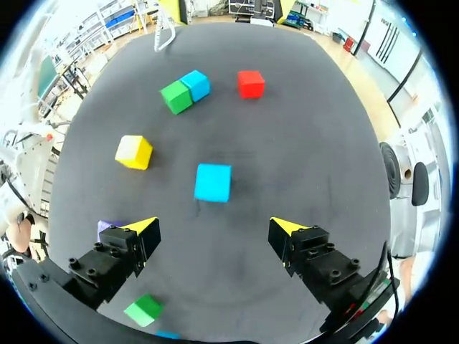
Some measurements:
<question>Suppose a light puff of air blows the red cube at column 251, row 82 slightly toward the camera's left. Do the red cube at column 251, row 82 and the green cube at column 176, row 94 end up closer together or further apart?</question>
<answer>closer together</answer>
<question>If your eyes travel up the frame, which of the light-blue cube at column 212, row 186 or the green cube at column 176, row 94 is the final one they meet?</question>
<answer>the green cube</answer>
<question>If the red cube at column 251, row 82 were spun around to face directly toward the green cube at column 176, row 94, which side of the picture would it be facing, right or left?</question>
<answer>left</answer>
